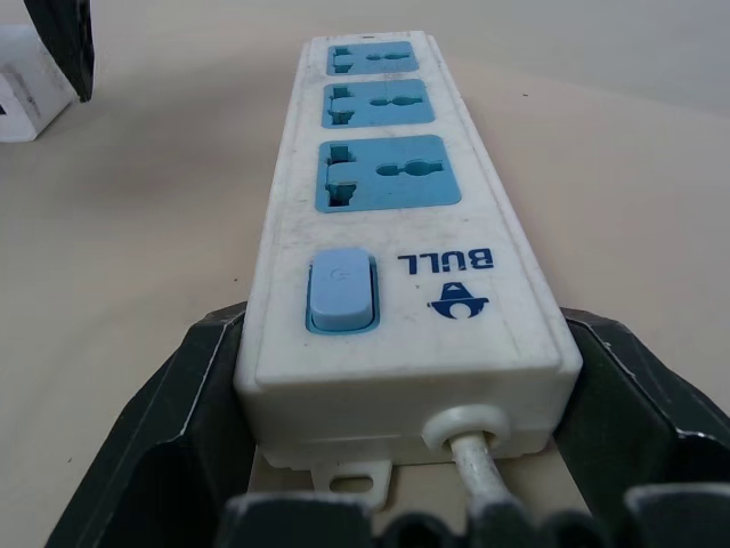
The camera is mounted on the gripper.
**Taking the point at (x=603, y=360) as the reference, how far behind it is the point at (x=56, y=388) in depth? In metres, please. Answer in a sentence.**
The point at (x=56, y=388) is 0.039 m farther back.

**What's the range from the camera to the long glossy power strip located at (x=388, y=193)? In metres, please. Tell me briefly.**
0.102 m or so.

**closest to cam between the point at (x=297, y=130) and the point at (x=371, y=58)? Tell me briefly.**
The point at (x=297, y=130), it seems.

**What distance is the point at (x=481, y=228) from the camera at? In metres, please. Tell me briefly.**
Depth: 0.090 m.

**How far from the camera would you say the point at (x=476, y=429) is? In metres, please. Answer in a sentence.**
The camera is 0.074 m from the point at (x=476, y=429).

